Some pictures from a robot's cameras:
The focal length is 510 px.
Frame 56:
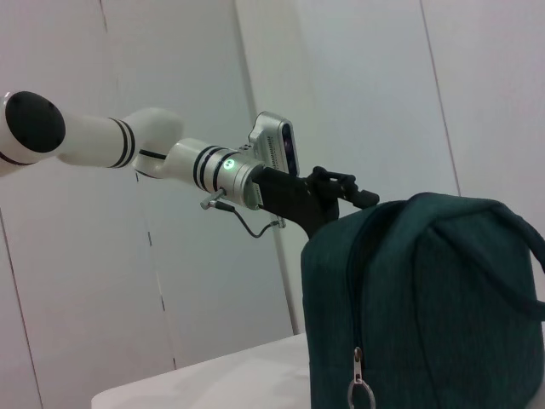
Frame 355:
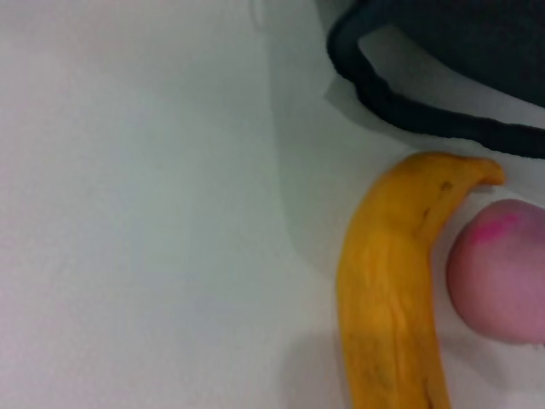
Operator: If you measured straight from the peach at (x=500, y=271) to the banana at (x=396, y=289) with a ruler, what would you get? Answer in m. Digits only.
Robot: 0.05
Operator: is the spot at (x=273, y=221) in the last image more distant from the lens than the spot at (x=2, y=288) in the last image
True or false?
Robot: True
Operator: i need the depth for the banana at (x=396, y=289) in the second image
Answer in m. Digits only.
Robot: 0.21
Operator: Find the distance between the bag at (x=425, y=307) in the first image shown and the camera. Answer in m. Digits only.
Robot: 0.33
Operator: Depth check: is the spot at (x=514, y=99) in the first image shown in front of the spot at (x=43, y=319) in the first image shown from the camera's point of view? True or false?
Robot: True
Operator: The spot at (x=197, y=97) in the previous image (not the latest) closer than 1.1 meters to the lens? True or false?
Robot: False
